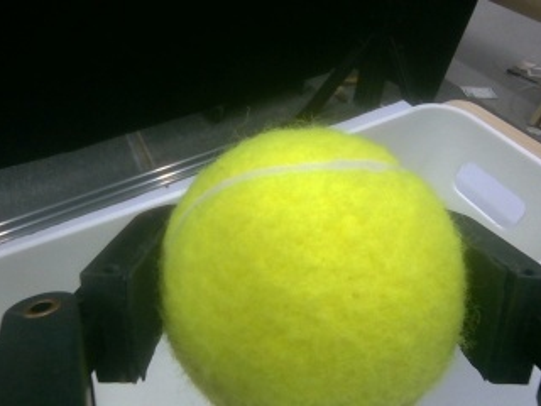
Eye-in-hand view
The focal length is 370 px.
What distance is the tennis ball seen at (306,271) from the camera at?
64 millimetres
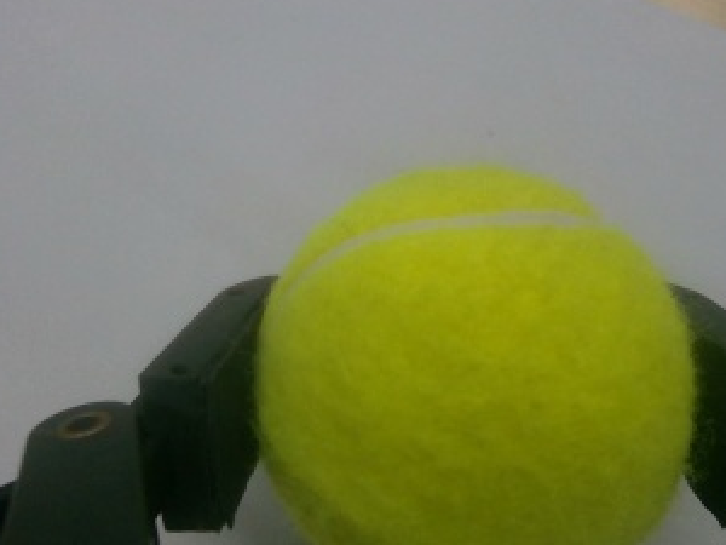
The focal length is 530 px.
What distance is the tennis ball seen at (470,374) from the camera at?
62 millimetres
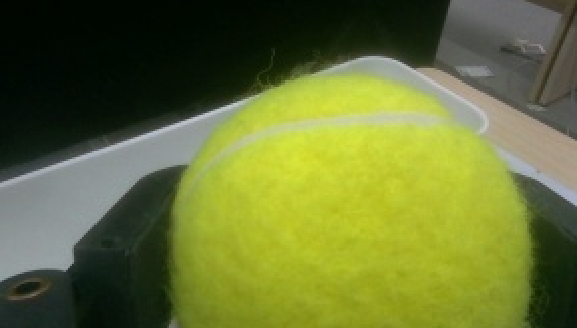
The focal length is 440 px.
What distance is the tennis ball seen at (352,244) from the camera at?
59 millimetres
